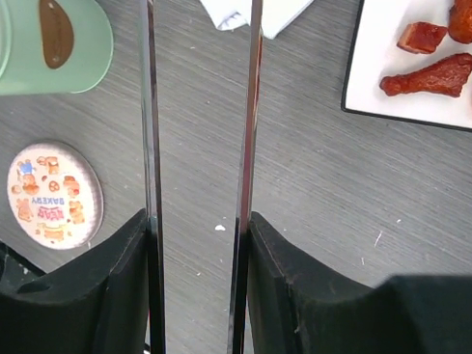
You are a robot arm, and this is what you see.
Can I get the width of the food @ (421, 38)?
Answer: 1.0 inches
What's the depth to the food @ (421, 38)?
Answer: 10.5 inches
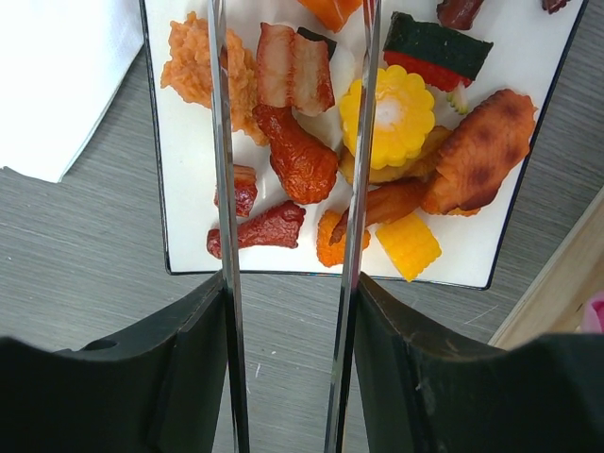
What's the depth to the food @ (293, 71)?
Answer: 6.3 inches
